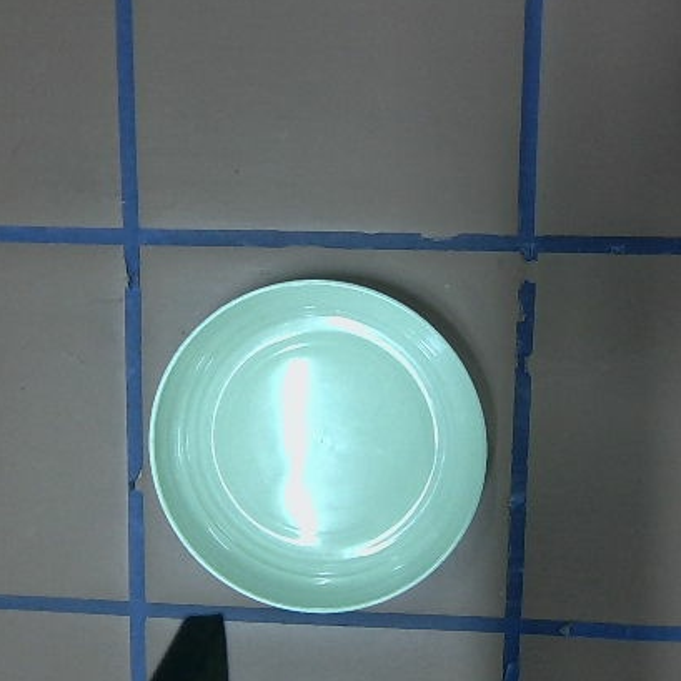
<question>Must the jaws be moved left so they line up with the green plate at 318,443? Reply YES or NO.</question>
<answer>YES</answer>
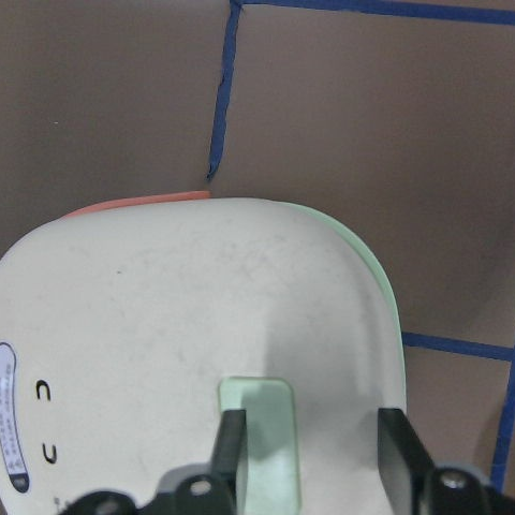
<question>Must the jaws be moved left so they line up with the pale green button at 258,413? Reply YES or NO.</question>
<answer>YES</answer>
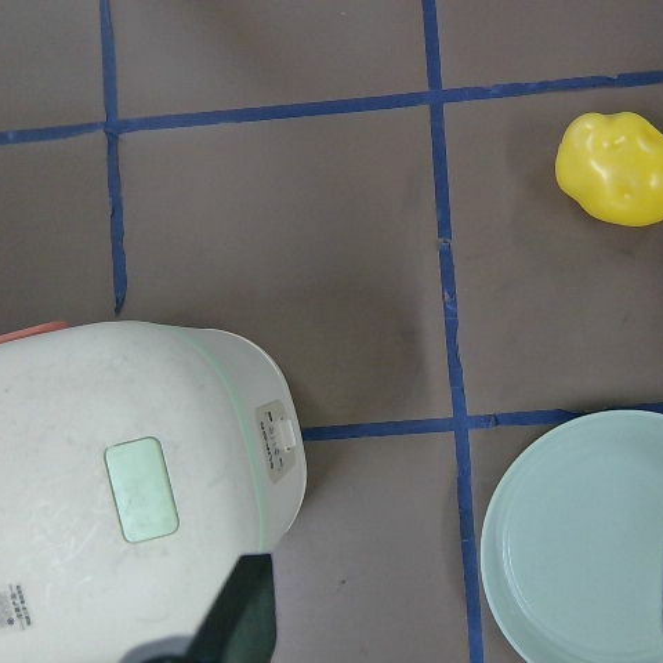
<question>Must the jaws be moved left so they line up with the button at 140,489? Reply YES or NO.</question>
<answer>YES</answer>
